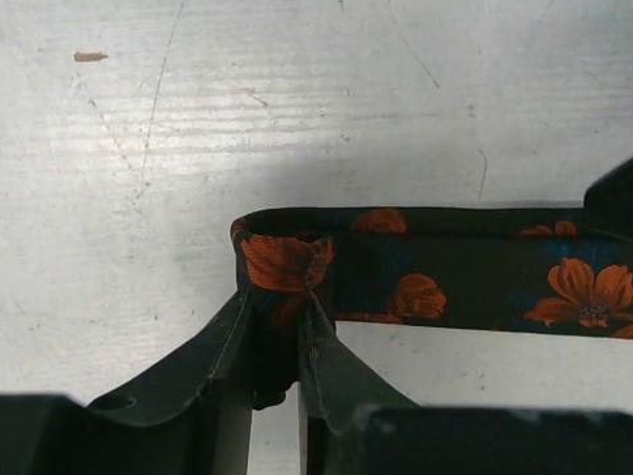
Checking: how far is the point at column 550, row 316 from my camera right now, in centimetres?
20.7 centimetres
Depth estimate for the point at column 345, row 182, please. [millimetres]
202 millimetres
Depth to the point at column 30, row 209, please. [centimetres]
19.5 centimetres
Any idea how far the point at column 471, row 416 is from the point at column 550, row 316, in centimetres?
19.4 centimetres
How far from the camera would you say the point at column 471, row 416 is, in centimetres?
3.3 centimetres
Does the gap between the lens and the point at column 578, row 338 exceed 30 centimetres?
No
